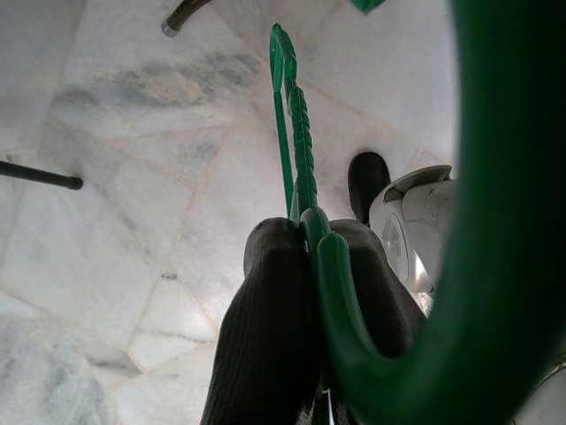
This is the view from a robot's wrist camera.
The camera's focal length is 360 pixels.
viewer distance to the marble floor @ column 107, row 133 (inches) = 26.1
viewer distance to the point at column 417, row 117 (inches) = 22.9
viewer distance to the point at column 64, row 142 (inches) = 26.7
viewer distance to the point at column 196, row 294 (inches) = 27.3
